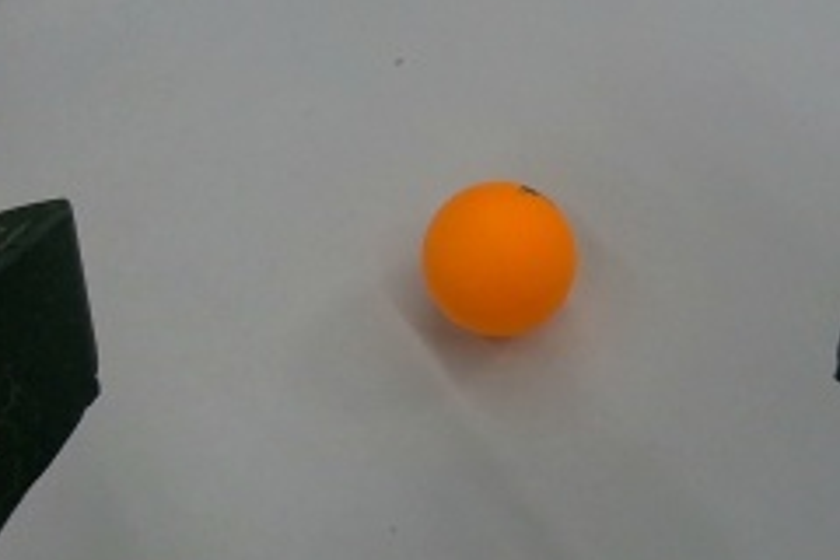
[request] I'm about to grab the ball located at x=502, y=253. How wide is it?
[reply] 4.0 centimetres
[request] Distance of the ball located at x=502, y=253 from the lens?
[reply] 18.6 centimetres
